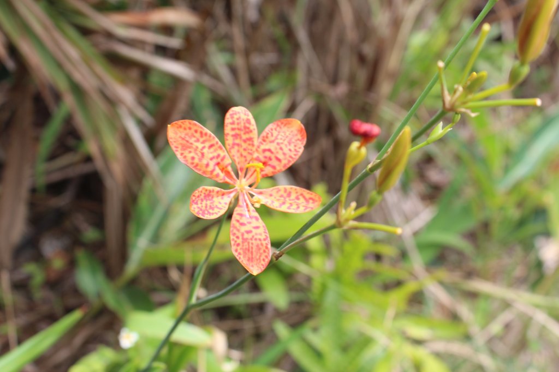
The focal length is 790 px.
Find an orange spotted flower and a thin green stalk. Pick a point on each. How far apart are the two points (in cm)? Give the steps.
Orange spotted flower: at (248, 179), depth ≈ 28.9 cm
Thin green stalk: at (203, 265), depth ≈ 28.5 cm
Gap in the image plane ≈ 3.5 cm
Depth gap = 28.9 - 28.5 = 0.4 cm
Distance = √(gap in the image plane² + depth gap²) = √(3.5² + 0.4²) = 3.5 cm
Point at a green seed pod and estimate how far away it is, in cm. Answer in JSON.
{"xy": [394, 161], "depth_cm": 24.7}
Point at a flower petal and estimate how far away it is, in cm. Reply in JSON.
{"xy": [250, 238], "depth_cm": 26.1}
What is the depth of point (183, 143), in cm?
26.5
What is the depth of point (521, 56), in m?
0.249
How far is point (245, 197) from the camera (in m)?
0.284
